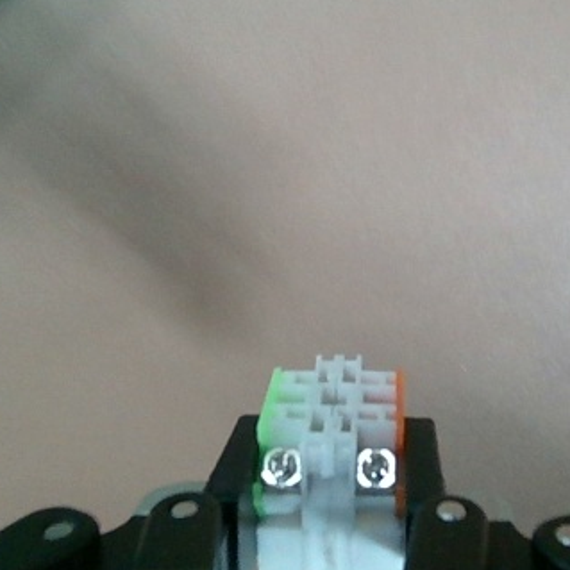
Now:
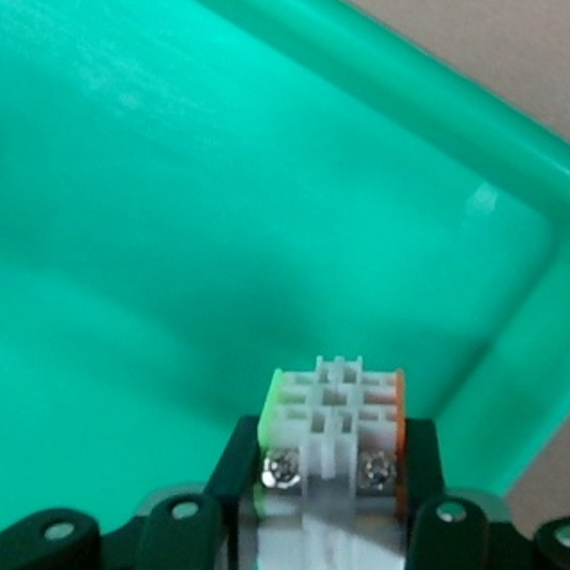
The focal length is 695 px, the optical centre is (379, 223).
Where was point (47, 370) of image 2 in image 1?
out of view
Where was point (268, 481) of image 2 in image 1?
moved
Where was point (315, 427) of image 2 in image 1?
moved
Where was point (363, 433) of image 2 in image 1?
moved
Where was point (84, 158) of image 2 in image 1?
out of view
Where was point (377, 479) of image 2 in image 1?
moved
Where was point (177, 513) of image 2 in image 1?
on the gripper
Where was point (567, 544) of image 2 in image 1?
on the gripper
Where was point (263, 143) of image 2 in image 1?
out of view
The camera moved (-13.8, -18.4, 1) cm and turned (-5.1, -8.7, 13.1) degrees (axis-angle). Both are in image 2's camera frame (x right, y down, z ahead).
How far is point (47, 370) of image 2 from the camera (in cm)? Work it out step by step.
In image 1: out of view, so can't triangulate
Estimated depth ≈ 22.1 cm
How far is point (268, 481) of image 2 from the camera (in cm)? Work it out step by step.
In image 1: it moved, so can't triangulate
Estimated depth ≈ 13.5 cm
